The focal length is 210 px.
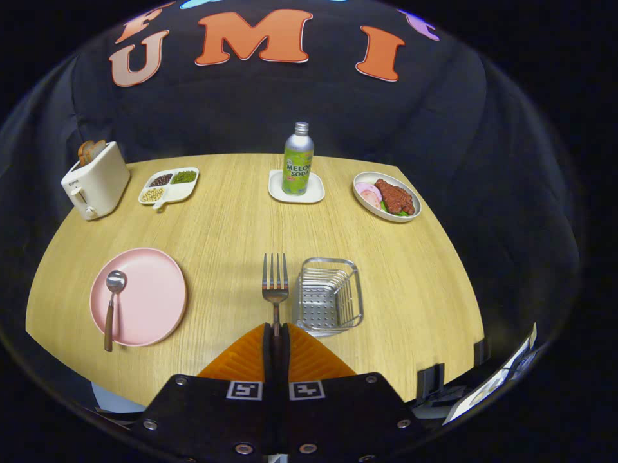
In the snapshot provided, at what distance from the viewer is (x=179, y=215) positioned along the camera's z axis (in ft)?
1.311

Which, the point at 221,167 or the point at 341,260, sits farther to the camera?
the point at 221,167

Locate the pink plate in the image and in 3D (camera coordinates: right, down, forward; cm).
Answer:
(143, 297), at (-26.8, 12.4, 25.1)

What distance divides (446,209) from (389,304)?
0.737 m

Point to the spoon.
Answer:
(112, 306)

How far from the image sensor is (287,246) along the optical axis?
0.385 m

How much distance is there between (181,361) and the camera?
0.201 meters

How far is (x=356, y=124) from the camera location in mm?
640

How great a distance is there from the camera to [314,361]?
8.6 centimetres

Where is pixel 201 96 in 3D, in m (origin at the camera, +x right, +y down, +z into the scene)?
(-0.325, -0.527, 0.489)

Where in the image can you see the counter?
(226, 218)

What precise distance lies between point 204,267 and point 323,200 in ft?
1.028

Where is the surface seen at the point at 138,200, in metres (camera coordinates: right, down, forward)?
(-0.437, -0.102, 0.414)

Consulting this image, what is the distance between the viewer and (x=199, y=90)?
0.468 m

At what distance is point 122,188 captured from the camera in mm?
414

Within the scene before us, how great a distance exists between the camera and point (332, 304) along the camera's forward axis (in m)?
0.305

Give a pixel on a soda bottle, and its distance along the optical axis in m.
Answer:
(298,159), 0.401 m

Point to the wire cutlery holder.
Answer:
[328,297]

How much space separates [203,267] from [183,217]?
0.162 m

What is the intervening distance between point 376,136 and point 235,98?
507mm

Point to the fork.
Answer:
[275, 280]

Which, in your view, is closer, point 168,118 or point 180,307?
point 180,307
